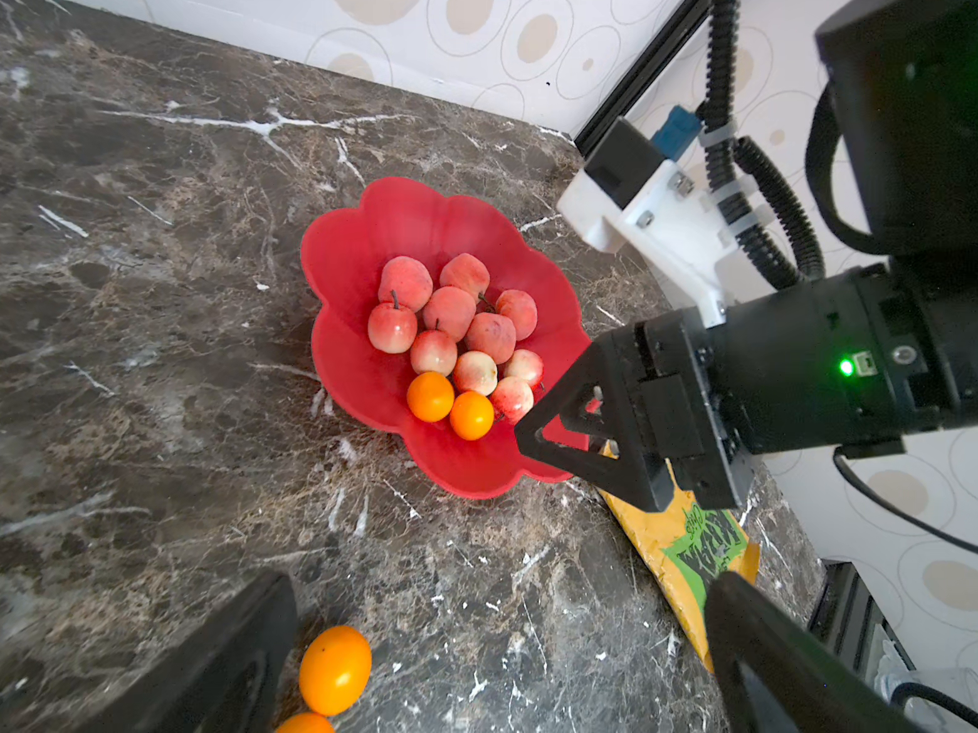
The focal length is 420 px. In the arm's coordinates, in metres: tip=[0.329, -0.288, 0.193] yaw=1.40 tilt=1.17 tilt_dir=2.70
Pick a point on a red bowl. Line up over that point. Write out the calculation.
Red bowl: pixel (358, 267)
Where the gripper would land: (322, 641)
Error right in the image ≈ -0.027 m (as if seen from straight overhead; perspective puts the point's pixel right of the landing spot)
Error up in the image ≈ 0.220 m
Image right, in the arm's axes = (cos(yaw), sin(yaw)) = (cos(1.40), sin(1.40)) = (0.170, 0.985)
Image up, in the arm's axes = (-sin(yaw), cos(yaw)) = (-0.985, 0.170)
Move = error right * image right + error up * image up = -0.027 * (0.170, 0.985) + 0.220 * (-0.985, 0.170) = (-0.221, 0.011) m
Target = tip + move = (0.329, -0.288) + (-0.221, 0.011) = (0.108, -0.277) m
Distance to move = sqrt((-0.221)^2 + 0.011^2) = 0.221 m
Lined up before moving (within 0.02 m)? 0.221 >= 0.02, so no
